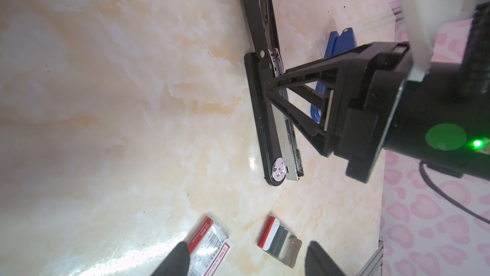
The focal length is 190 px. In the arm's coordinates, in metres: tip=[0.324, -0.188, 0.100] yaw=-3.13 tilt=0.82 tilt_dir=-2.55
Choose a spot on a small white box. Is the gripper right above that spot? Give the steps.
Small white box: at (210, 253)
Going straight down, the gripper lands at: (172, 203)
Gap right in the image: about 0.030 m
Gap up in the image: about -0.049 m
Image right, in the arm's axes = (cos(yaw), sin(yaw)) = (cos(-3.13), sin(-3.13)) = (-1.000, -0.012)
Image up, in the arm's axes = (-sin(yaw), cos(yaw)) = (0.012, -1.000)
Move = gap right * image right + gap up * image up = 0.030 * (-1.000, -0.012) + (-0.049) * (0.012, -1.000) = (-0.031, 0.049) m
New position = tip + move = (0.324, -0.188) + (-0.031, 0.049) = (0.293, -0.139) m
Length of the move = sqrt((-0.031)^2 + 0.049^2) = 0.058 m
Lined up (within 0.02 m)? 0.058 >= 0.02, so no
